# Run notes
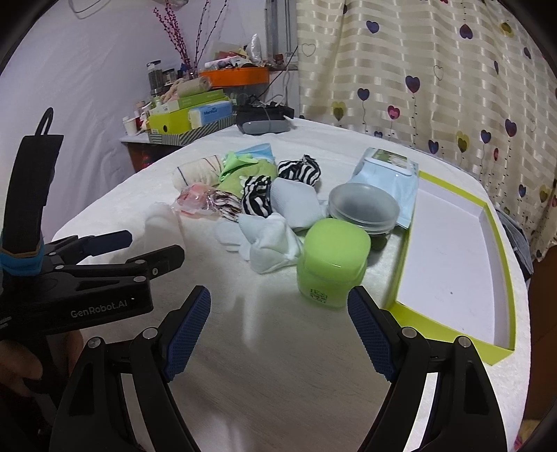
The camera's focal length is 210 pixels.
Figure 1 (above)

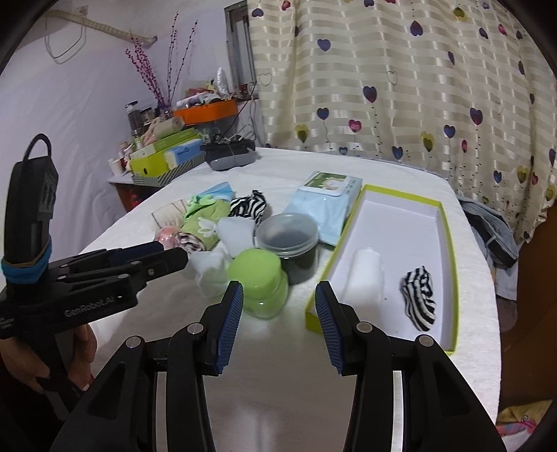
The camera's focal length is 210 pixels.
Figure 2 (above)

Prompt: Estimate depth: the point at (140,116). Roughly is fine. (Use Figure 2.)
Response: About 948 mm

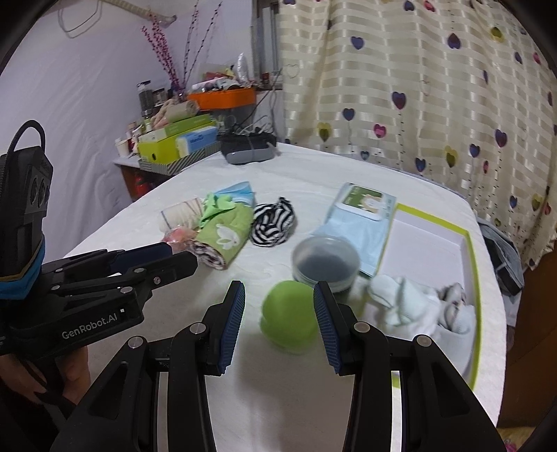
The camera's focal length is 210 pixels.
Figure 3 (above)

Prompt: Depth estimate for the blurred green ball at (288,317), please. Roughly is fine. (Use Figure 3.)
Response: About 162 mm

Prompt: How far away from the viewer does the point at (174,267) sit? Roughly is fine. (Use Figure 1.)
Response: About 150 mm

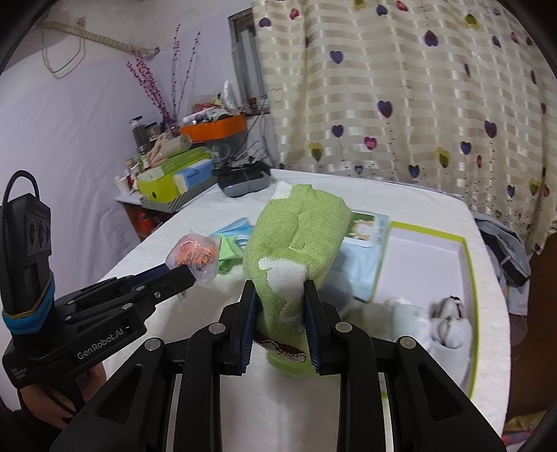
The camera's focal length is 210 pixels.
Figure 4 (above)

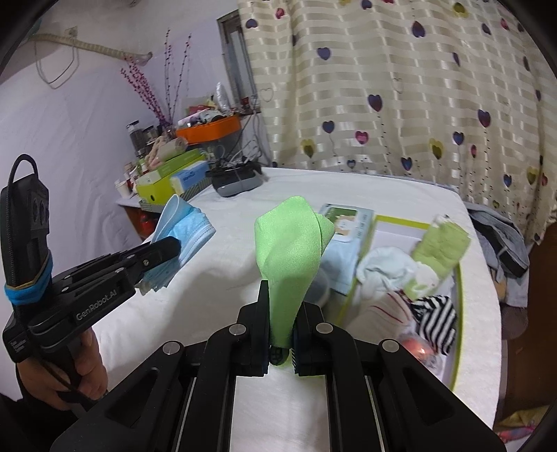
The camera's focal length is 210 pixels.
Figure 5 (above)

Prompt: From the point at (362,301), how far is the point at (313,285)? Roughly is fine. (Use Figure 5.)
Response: About 60 mm

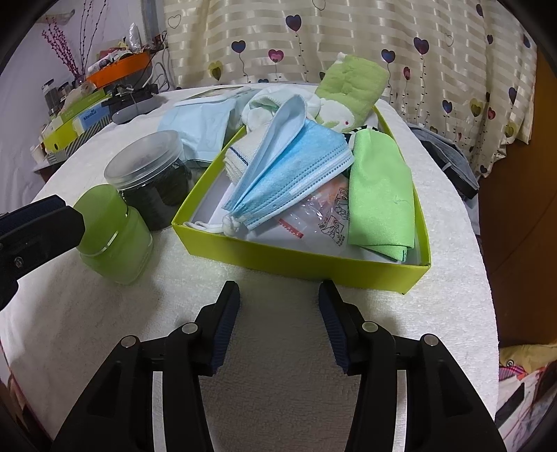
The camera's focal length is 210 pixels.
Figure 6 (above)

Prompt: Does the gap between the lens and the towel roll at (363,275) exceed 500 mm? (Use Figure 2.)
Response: No

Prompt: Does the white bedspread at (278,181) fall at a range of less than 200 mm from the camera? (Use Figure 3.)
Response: No

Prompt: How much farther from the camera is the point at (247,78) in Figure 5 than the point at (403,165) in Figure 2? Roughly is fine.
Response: 215 mm

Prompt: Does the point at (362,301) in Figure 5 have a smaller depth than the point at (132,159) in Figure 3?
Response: Yes

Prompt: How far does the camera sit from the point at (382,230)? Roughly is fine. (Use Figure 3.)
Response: About 235 mm

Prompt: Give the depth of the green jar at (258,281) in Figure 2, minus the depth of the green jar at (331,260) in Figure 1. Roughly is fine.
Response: 47 mm

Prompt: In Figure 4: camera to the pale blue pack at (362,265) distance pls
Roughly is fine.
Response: About 250 mm

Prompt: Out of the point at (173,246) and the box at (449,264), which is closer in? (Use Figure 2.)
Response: The box at (449,264)

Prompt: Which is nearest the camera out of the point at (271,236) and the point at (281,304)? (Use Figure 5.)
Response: The point at (281,304)

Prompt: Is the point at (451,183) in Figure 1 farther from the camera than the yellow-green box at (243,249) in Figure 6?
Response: Yes

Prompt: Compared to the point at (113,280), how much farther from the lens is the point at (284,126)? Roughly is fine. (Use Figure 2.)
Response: About 633 mm

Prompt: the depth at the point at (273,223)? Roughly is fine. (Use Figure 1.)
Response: About 181 mm

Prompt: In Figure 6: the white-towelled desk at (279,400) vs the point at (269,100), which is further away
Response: The point at (269,100)

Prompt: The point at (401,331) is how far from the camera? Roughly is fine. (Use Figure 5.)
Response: About 175 mm

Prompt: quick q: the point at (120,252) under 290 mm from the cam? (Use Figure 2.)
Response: Yes

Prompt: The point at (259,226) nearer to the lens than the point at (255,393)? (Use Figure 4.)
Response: Yes

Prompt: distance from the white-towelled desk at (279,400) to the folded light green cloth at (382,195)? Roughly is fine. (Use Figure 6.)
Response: About 131 mm

